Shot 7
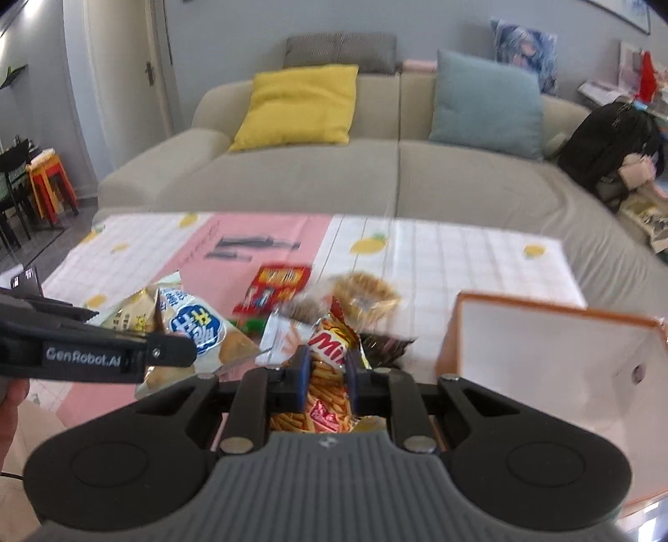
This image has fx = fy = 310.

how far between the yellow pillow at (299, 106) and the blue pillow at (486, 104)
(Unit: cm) They're about 68.1 centimeters apart.
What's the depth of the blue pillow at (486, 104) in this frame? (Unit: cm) I'd say 88.5 centimeters.
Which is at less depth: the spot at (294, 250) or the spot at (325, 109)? The spot at (294, 250), by the look of it.
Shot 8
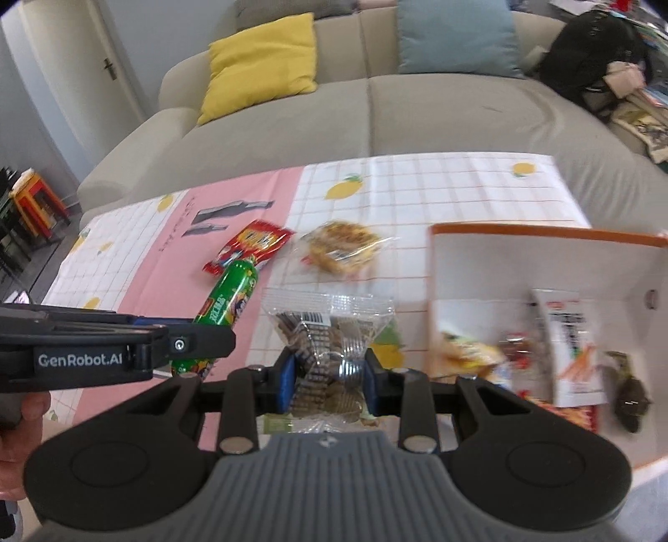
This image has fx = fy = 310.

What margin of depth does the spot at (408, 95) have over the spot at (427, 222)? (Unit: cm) About 30.7 centimeters further away.
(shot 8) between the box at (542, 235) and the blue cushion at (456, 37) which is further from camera The blue cushion is further.
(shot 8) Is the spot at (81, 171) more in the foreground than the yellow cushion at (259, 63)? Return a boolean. false
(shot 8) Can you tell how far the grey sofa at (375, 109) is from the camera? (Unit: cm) 72.4 centimeters from the camera.
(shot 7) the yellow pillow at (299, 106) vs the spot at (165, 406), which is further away The yellow pillow at (299, 106) is deeper.
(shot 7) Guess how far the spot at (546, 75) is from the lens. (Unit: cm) About 87.5 centimeters from the camera.
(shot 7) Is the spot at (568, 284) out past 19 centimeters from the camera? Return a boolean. true
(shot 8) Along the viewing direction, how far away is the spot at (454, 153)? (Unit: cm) Roughly 52.2 centimeters from the viewpoint.
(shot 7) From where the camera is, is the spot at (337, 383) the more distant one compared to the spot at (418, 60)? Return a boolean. false
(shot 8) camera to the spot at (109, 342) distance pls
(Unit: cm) Around 7.8 centimeters.
